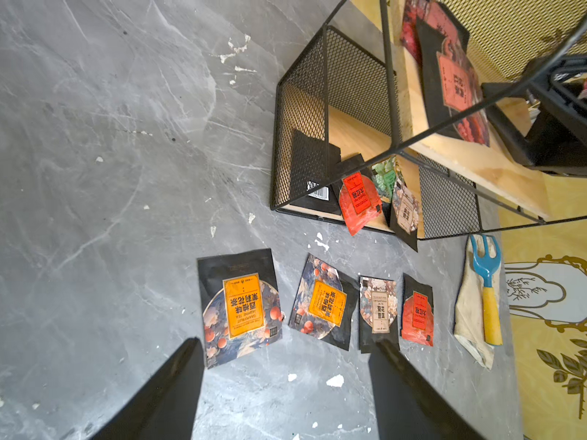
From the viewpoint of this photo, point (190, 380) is 8.4 centimetres away.
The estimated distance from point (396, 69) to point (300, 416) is 31.0 centimetres.
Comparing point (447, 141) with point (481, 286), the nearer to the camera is point (447, 141).
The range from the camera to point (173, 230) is 21.9 centimetres.
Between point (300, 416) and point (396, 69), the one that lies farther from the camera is point (300, 416).
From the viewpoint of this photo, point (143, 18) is 23.1 centimetres away.
